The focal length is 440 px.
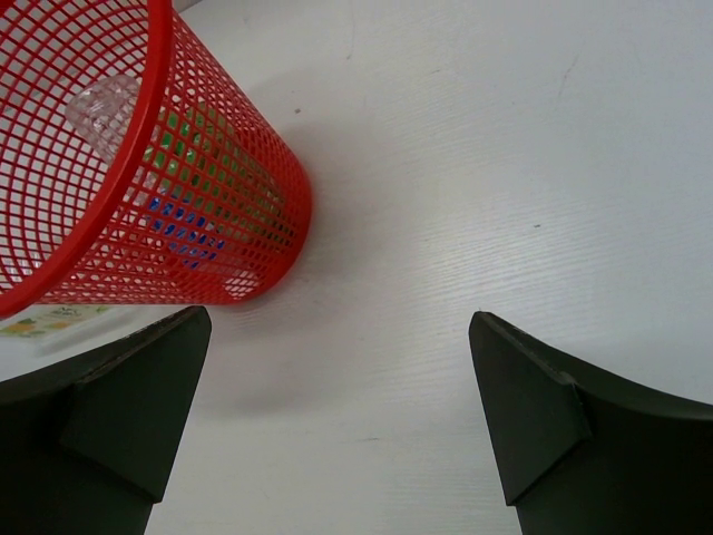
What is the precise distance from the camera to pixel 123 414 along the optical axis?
0.097 m

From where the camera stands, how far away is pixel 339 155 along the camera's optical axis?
0.418 m

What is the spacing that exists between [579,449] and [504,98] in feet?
1.124

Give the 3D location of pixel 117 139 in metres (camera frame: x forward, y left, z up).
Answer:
(0.341, 0.189, 0.106)

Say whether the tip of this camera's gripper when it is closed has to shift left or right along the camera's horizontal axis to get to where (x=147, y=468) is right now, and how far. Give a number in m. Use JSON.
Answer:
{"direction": "left", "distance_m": 0.046}

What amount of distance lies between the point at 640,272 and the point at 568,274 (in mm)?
44

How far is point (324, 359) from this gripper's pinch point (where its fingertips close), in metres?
0.238

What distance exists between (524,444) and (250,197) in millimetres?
264

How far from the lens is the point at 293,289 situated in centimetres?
40.9

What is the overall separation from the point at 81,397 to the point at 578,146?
350mm

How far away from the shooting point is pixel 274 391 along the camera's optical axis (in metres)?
0.394

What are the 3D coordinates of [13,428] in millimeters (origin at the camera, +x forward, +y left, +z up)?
(67, 53, -24)

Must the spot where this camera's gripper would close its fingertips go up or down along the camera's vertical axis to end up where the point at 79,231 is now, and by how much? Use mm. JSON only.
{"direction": "up", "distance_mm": 37}

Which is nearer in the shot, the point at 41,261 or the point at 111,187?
the point at 111,187

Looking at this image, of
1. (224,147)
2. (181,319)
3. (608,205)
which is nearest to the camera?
(181,319)

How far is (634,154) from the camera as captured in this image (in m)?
0.310

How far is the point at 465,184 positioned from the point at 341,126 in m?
0.141

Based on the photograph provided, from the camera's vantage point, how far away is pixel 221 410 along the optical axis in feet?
1.361

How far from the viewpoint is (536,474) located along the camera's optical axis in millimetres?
97

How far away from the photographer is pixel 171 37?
22.0 cm

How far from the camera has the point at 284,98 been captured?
1.515 ft

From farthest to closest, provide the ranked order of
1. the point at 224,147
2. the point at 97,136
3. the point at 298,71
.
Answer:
the point at 298,71 → the point at 97,136 → the point at 224,147

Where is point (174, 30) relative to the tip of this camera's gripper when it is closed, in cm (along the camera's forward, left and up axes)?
(7.8, 9.0, 14.5)

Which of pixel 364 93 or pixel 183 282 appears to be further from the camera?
pixel 364 93

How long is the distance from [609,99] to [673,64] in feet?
0.148

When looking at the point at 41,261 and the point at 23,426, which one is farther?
the point at 41,261

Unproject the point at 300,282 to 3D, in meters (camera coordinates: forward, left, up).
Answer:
(0.407, 0.053, -0.008)
